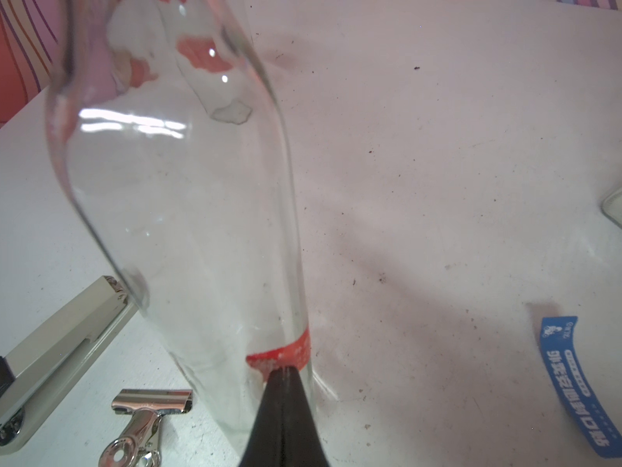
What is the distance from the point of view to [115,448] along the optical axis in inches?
6.53

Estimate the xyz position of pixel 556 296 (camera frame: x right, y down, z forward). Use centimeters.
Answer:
(18.4, 4.4, 21.7)

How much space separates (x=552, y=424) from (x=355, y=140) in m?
0.258

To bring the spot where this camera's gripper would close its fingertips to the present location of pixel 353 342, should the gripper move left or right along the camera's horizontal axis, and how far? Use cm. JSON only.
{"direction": "right", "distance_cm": 4.1}

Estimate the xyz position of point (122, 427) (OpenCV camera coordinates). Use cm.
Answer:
(-15.0, 14.4, 19.4)

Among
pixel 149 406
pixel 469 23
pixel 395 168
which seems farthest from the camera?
pixel 469 23

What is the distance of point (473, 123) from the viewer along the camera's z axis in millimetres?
286

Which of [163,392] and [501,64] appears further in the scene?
[501,64]

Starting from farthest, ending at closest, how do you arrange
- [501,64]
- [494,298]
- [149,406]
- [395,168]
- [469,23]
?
[469,23] → [501,64] → [395,168] → [494,298] → [149,406]

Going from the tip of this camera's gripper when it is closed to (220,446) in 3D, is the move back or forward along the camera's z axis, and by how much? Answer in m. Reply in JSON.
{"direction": "forward", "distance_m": 0.092}

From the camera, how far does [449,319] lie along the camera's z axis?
0.704ft

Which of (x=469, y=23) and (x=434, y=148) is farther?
(x=469, y=23)

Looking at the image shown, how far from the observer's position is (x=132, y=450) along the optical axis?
0.168 meters

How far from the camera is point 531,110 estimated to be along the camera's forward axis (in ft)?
0.941

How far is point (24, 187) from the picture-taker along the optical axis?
0.988 feet

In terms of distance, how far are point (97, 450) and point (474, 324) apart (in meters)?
0.306

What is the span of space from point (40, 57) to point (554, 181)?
0.720 metres

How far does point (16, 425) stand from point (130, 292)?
0.403ft

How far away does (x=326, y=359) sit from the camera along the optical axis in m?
0.207

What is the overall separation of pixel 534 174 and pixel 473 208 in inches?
2.57

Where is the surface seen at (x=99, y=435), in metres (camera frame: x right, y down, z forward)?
(-0.169, 0.150, 0.193)

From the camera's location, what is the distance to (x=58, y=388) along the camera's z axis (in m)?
0.199

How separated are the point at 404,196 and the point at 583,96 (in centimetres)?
20.5

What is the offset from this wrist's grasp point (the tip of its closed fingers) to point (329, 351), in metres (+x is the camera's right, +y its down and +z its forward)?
(0.022, 0.037, 0.115)

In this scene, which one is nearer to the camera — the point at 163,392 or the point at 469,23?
the point at 163,392

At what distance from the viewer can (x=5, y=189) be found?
11.90 inches

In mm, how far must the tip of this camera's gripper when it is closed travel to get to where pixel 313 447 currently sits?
35
